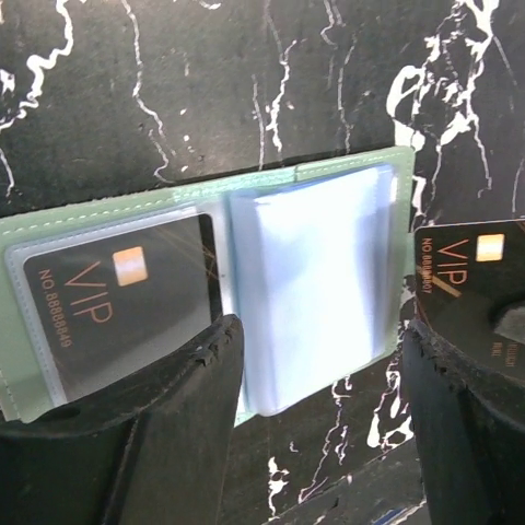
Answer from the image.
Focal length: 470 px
- How far would my fingertips travel in a straight line to get to the dark VIP credit card at (489, 263)? A rough figure will do. Answer in a sentence.
- The fingertips are 64 mm from the dark VIP credit card at (489, 263).
- How far must I translate sideways so my jaws align with the sage-green card holder at (61, 272)? A rough figure will do. Tell me briefly.
- About 71 mm to the left, I think.
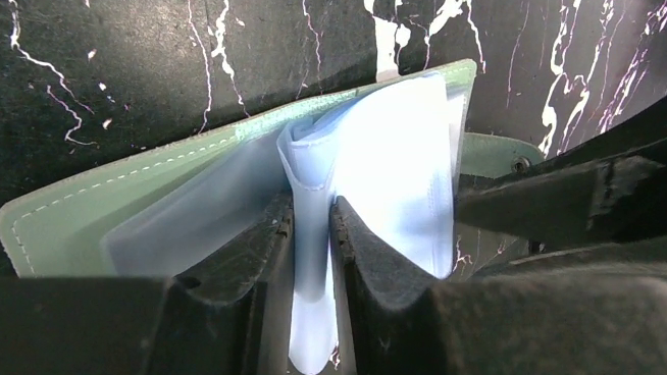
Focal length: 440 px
- How far would my fingertips travel in a straight line to get to the small sage-green wallet-style card holder at (54, 222)? A rough figure will do. Answer in a sentence.
- The fingertips are 76 mm from the small sage-green wallet-style card holder at (54, 222).
